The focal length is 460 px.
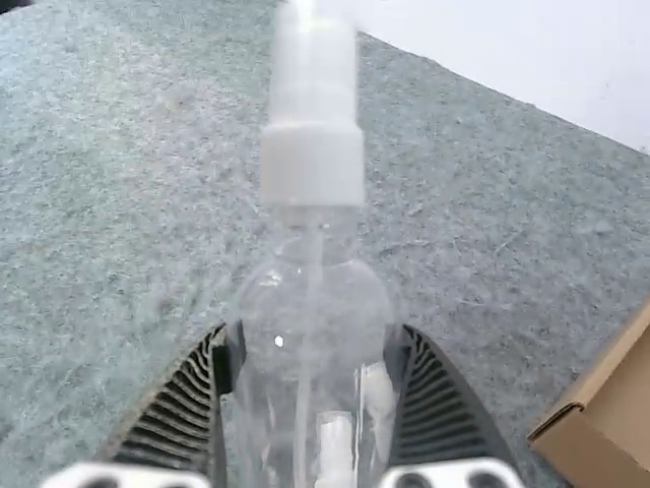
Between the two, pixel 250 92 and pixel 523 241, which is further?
pixel 250 92

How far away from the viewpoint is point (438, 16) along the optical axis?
1.456 feet

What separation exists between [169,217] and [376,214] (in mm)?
143

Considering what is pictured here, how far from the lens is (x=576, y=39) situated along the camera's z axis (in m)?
0.38

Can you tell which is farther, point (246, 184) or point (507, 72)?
point (507, 72)

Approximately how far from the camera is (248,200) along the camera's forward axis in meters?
0.33

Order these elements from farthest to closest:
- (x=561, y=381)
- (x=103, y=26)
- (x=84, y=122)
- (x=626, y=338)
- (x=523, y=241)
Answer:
(x=103, y=26), (x=84, y=122), (x=523, y=241), (x=561, y=381), (x=626, y=338)

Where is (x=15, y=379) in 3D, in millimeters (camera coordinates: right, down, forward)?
(-163, 69, 235)

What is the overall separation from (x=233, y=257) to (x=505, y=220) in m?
0.19

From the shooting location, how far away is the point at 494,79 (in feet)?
1.44

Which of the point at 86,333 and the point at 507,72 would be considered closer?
the point at 86,333

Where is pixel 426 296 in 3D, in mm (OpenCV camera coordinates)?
(56, 31, 281)

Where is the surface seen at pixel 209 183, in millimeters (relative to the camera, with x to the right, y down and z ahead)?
(-92, -45, 337)

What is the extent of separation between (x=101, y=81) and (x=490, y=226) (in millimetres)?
364

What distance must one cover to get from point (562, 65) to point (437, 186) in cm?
16.6

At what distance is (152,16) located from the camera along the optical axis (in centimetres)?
51.1

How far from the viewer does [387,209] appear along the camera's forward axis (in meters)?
0.33

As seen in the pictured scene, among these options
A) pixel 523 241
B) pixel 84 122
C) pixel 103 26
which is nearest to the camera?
pixel 523 241

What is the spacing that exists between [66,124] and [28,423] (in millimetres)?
252

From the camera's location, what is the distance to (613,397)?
24.5 cm

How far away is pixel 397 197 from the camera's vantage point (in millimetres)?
337

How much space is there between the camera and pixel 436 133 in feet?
1.28

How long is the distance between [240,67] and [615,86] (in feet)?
1.09
